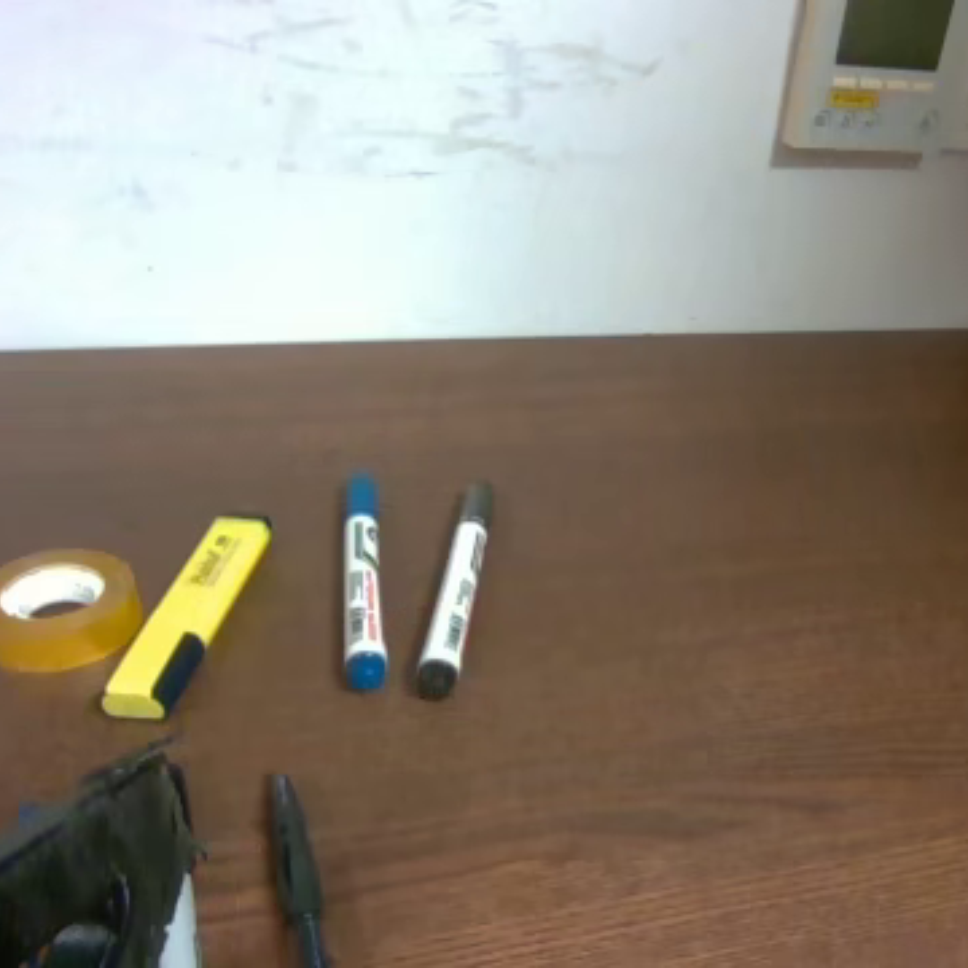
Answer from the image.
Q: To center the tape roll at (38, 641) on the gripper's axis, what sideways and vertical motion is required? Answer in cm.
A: left by 21.5 cm / down by 11.6 cm
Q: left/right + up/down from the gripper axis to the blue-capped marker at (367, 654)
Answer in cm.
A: left by 9.5 cm / down by 12.6 cm
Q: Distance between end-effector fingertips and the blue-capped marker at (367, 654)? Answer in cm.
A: 25.6 cm
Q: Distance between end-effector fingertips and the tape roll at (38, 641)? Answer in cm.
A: 31.2 cm
